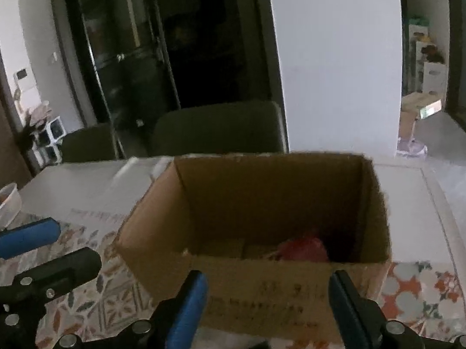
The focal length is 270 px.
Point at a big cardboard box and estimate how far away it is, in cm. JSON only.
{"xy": [214, 215], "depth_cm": 36.0}
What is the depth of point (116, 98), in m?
1.592
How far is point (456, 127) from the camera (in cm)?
230.6
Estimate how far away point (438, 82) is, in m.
2.533
